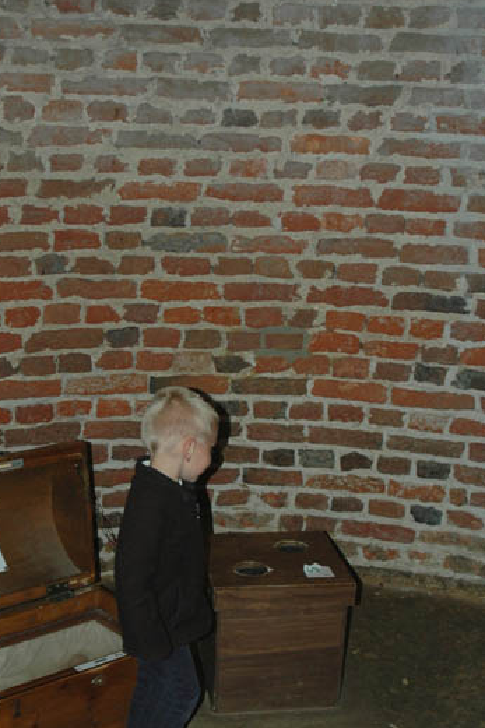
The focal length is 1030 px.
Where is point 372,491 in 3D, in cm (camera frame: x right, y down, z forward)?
(65, 63, 509)

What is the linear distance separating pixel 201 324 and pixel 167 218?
51 centimetres

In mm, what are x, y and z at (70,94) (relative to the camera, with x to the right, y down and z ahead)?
(-735, -1140, 4543)

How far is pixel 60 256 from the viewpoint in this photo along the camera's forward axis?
4.68m

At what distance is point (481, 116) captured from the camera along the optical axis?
4.59 m

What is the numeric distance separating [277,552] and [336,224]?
158 cm

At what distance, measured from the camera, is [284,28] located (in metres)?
4.63

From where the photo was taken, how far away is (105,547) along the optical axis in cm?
502

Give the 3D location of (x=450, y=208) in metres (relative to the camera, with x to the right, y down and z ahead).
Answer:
(0.93, -0.68, 4.72)

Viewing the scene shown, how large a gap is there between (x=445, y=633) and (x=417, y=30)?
2.66 m

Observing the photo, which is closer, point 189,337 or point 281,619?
point 281,619

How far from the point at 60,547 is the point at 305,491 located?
1.36 meters

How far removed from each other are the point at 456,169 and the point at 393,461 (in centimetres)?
138

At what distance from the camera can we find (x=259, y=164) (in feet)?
15.6

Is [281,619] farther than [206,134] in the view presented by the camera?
No

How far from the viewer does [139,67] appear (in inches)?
181

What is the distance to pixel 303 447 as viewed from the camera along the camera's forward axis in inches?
199

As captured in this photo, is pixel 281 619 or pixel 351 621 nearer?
pixel 281 619

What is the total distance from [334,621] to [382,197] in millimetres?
1946

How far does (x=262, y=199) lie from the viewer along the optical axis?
189 inches

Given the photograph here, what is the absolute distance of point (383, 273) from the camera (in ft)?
15.9
